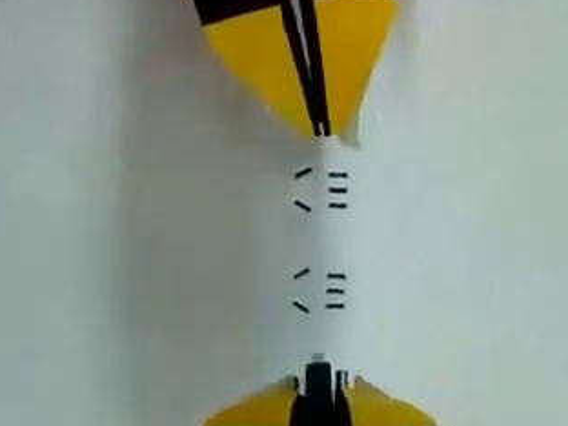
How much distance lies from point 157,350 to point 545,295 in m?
0.19

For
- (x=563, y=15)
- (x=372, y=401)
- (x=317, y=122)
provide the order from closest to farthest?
(x=372, y=401) < (x=317, y=122) < (x=563, y=15)

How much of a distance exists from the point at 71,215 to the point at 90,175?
0.071ft

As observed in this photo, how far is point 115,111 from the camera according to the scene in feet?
0.55

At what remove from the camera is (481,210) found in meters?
0.16

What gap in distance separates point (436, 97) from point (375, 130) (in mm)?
33

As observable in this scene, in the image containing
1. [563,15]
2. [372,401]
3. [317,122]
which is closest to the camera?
[372,401]

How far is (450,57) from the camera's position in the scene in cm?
15.8

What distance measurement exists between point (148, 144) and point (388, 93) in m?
0.11

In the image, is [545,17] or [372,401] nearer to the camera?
[372,401]

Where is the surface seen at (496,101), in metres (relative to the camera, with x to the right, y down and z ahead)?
(0.100, -0.053, 0.156)

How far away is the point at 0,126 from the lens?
6.79 inches

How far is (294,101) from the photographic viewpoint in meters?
0.10

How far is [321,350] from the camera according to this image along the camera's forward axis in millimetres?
158

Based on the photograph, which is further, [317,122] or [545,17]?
[545,17]

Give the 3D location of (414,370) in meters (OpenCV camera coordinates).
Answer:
(0.057, 0.071, 0.155)

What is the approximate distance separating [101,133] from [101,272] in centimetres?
6.5

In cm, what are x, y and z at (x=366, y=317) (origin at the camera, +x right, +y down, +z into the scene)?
(3.5, 4.5, 15.7)

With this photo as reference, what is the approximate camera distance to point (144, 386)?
16.2 cm

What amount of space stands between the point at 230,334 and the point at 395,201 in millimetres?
92

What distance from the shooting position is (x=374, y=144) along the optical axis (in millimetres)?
159

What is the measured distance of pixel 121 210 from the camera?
0.543 ft

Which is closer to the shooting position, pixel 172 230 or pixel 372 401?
pixel 372 401
